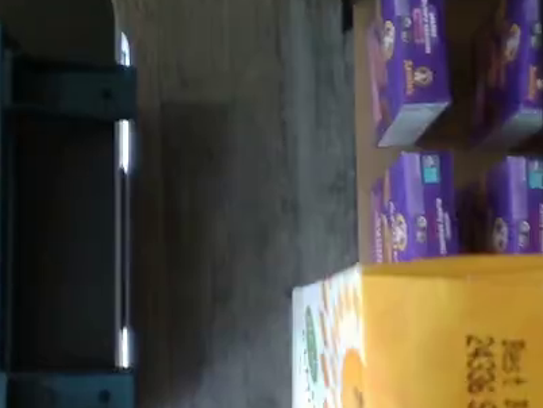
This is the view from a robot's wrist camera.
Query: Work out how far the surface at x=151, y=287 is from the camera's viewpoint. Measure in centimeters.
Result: 98.6
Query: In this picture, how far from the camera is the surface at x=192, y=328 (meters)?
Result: 0.979
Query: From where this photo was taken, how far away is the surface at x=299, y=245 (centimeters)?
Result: 99.8
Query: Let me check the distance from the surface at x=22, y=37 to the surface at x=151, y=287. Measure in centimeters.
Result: 39.0
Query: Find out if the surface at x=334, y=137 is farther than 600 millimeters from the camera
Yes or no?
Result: yes
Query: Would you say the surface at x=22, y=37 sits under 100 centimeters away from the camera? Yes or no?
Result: yes
